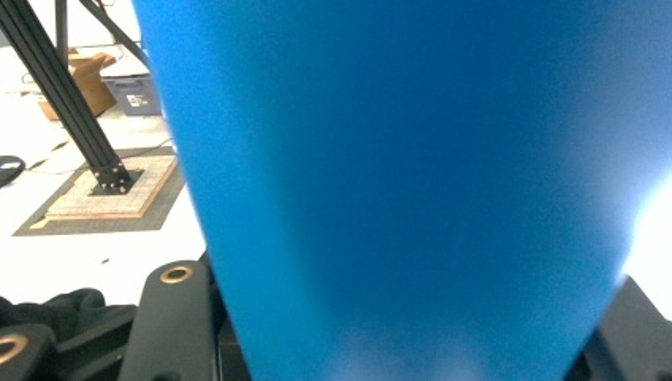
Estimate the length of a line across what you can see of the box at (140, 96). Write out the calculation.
True size ≈ 44.5 cm
Edge pixels: (118, 64), (153, 115)
Apparent size = √((153 − 118)² + (115 − 64)²) = 62 px
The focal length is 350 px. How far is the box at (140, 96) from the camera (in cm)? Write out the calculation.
Depth = focal length × true size ÷ apparent size = 350 × 44.5 ÷ 62 = 251.2 cm
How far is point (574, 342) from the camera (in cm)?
6.5
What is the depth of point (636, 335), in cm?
6.5
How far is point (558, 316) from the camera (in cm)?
5.9
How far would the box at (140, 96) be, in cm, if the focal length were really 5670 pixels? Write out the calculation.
Depth = focal length × true size ÷ apparent size = 5670 × 44.5 ÷ 62 = 4069.6 cm
